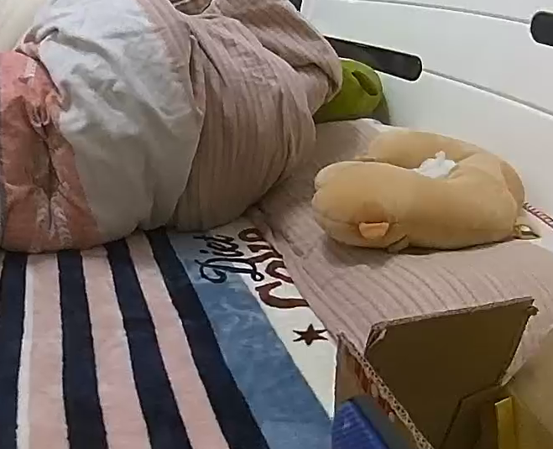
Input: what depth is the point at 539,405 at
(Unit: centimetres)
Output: 30.1 centimetres
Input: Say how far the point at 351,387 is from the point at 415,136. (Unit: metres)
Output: 0.622 metres
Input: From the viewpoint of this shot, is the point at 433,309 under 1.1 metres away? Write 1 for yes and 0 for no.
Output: 1
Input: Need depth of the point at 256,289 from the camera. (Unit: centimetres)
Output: 62.7 centimetres
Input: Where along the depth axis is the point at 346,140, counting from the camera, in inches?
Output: 34.7 inches
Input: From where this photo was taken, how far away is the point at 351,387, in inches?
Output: 9.5 inches
